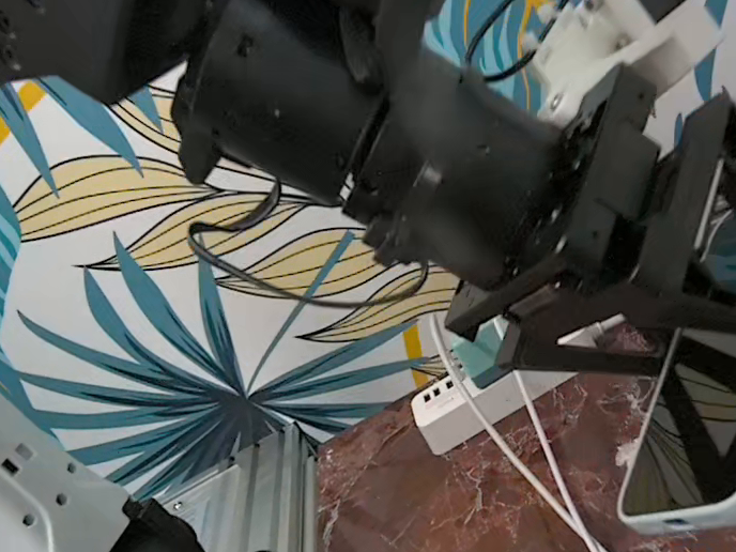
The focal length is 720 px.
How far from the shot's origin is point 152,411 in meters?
0.76

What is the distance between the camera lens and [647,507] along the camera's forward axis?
23.7 cm

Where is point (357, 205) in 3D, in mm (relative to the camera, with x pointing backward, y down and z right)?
(-231, -19, -1)

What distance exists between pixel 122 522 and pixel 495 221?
0.30 metres

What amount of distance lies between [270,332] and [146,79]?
0.53 m

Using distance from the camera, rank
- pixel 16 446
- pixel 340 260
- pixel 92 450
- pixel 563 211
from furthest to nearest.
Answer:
pixel 92 450
pixel 340 260
pixel 16 446
pixel 563 211

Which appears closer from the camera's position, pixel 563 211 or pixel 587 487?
pixel 563 211

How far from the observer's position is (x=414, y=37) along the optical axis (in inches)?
8.03

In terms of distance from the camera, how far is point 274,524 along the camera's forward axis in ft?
2.07

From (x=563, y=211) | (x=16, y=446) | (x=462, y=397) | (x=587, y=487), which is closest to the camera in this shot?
(x=563, y=211)

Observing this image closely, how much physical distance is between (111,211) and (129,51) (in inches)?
19.88

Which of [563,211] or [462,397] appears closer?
[563,211]

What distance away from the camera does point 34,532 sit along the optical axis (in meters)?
0.39

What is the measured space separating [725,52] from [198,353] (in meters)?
0.58

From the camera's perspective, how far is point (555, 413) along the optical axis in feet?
1.79

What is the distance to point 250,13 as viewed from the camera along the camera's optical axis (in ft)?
0.69

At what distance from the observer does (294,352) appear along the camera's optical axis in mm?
745

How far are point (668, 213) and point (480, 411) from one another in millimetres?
402

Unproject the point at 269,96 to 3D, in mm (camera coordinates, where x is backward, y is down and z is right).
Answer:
(-214, -45, -25)

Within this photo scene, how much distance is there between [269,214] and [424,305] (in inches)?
6.74

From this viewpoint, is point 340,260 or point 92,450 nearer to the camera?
point 340,260

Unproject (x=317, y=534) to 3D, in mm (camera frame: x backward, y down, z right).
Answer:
(-593, 200, -38)

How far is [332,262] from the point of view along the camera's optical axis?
2.344ft
